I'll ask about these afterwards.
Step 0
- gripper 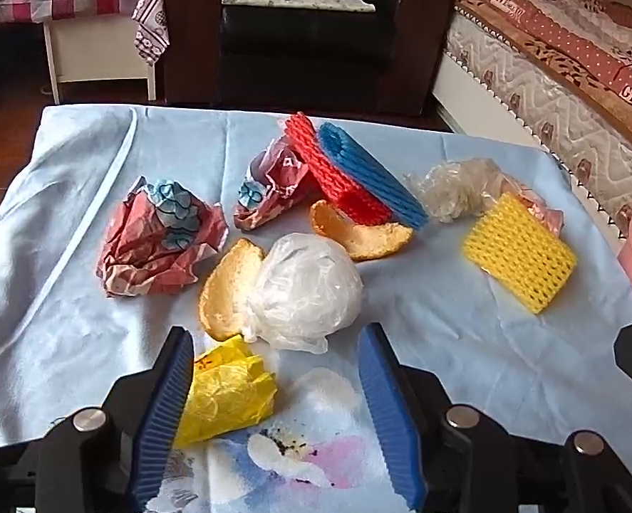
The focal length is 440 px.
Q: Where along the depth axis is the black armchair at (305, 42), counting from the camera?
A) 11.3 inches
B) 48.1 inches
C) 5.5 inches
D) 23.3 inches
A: B
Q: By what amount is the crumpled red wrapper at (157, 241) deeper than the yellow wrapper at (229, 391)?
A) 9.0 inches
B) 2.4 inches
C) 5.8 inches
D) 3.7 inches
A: B
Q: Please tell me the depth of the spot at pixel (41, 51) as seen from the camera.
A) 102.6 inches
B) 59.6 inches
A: B
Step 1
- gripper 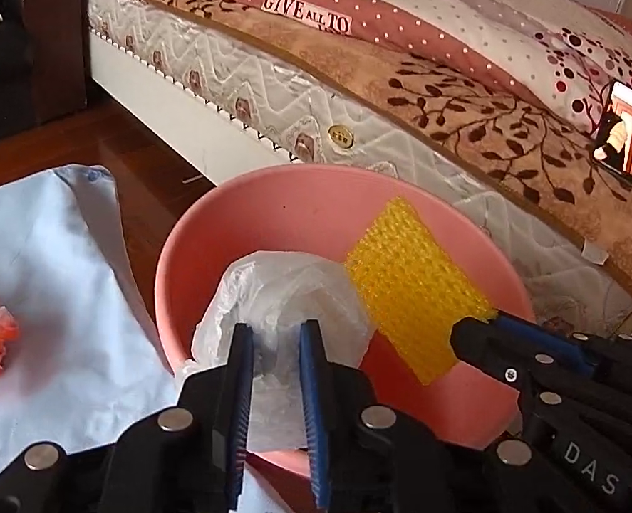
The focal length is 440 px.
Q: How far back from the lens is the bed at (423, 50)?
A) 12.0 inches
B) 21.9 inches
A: B
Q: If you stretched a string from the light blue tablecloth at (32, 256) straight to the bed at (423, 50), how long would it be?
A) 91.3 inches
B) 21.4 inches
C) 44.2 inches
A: B
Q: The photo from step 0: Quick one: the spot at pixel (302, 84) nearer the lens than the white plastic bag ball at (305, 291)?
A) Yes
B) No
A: B
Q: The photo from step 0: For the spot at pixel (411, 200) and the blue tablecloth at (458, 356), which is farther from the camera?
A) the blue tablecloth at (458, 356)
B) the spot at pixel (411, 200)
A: B
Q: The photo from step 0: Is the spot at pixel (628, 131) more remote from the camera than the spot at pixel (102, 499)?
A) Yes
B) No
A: A
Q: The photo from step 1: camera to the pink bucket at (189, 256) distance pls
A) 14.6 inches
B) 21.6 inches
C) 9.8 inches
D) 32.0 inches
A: C
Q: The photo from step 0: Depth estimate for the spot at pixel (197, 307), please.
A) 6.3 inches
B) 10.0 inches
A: B
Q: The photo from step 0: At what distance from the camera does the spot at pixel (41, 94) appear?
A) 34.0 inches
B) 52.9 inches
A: B
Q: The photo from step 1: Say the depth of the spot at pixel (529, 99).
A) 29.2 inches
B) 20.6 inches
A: B
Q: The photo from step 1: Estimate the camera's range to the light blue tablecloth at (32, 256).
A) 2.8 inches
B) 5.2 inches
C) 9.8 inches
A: C
